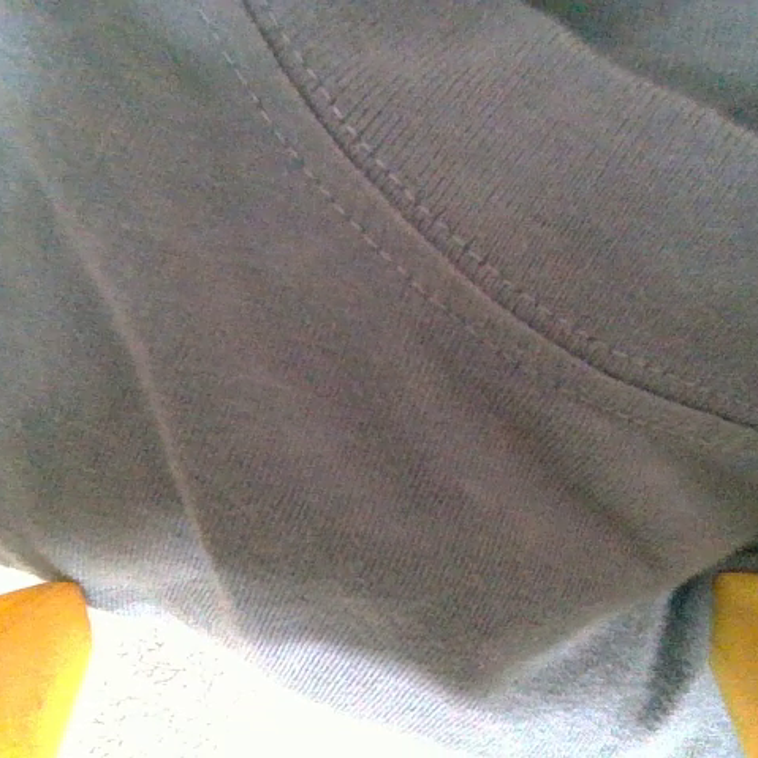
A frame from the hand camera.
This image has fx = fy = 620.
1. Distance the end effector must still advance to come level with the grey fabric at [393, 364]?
Approx. 1.7 cm.
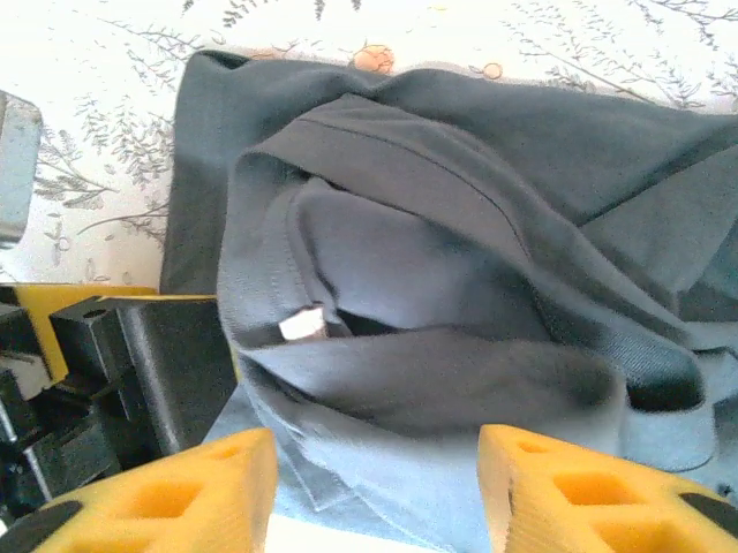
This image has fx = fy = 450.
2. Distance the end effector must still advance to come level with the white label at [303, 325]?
Approx. 5.4 cm.
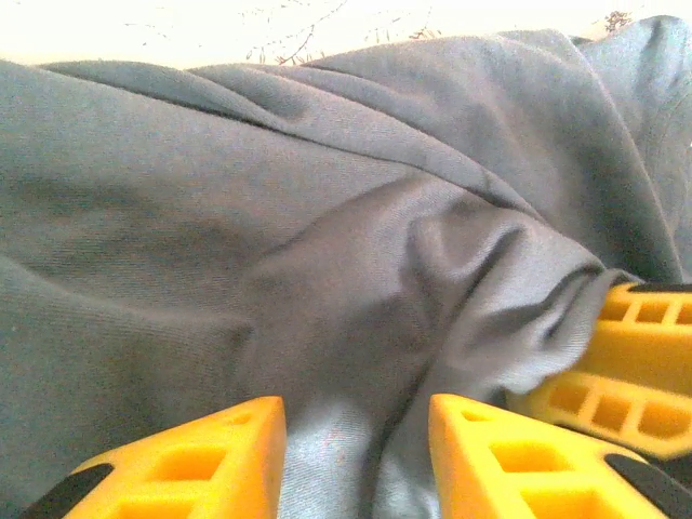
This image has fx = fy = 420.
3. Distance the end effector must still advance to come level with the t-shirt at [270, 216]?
Approx. 4.8 cm.
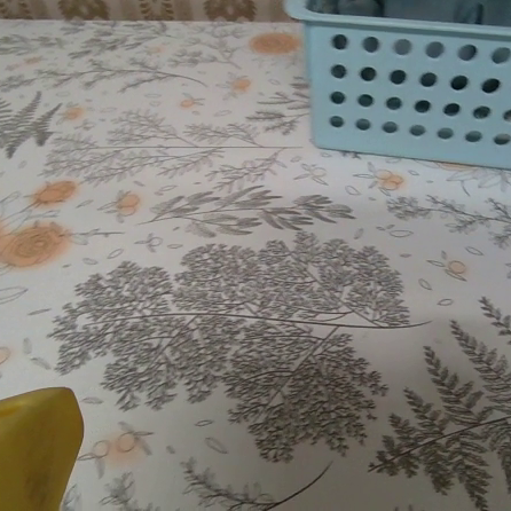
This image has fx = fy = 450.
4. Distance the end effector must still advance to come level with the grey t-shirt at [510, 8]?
Approx. 21.6 cm.
